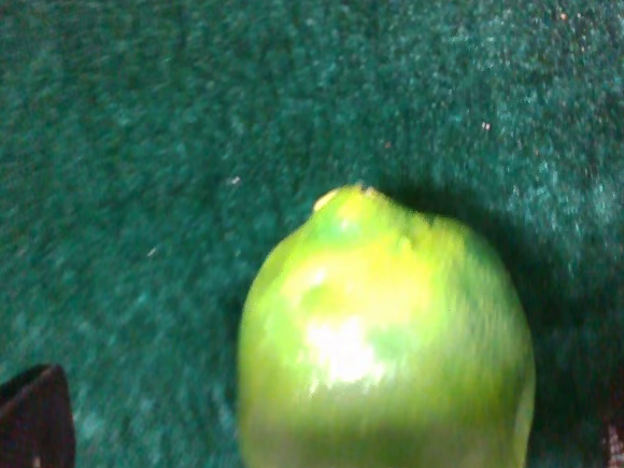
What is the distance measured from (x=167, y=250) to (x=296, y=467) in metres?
0.076

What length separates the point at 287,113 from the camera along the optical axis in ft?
0.537

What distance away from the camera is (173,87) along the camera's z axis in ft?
0.541

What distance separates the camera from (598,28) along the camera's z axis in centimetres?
15.6

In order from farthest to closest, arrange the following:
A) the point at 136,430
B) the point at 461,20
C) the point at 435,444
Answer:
the point at 136,430 > the point at 461,20 > the point at 435,444

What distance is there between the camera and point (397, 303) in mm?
117

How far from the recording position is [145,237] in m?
0.173

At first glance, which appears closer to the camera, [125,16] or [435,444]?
[435,444]

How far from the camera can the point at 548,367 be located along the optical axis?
0.173 meters

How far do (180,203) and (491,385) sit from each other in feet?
0.301

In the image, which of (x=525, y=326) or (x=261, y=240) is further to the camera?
(x=261, y=240)

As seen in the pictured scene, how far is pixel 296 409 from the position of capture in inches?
4.58

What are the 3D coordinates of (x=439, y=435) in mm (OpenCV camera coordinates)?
(22, 35, 114)

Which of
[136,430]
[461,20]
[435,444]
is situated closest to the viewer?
[435,444]

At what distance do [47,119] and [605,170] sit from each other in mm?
140

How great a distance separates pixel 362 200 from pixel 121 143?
74mm

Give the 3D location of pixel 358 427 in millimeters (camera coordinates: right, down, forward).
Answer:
(8, 33, 113)

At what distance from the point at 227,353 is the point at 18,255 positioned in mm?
62

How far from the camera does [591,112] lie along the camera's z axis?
16.0 centimetres

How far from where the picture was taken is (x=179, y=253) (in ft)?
0.569

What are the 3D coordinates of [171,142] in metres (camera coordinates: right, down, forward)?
(-0.036, -0.023, 0.168)

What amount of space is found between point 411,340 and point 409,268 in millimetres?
14
